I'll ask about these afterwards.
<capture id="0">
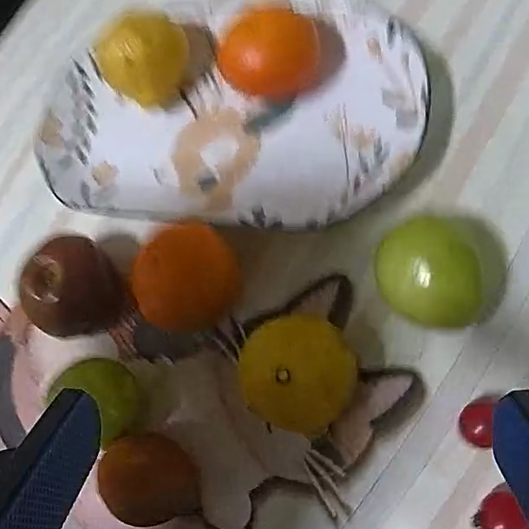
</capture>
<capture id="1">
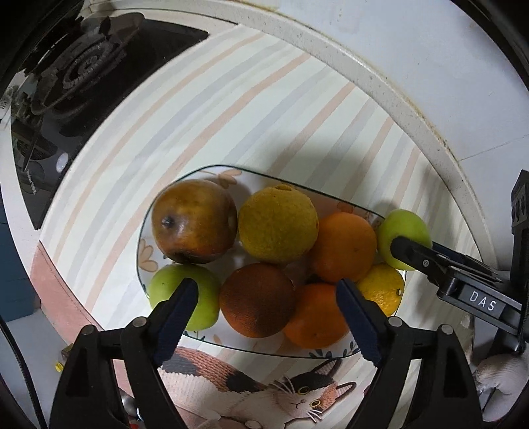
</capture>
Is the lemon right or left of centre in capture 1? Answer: right
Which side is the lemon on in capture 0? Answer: left
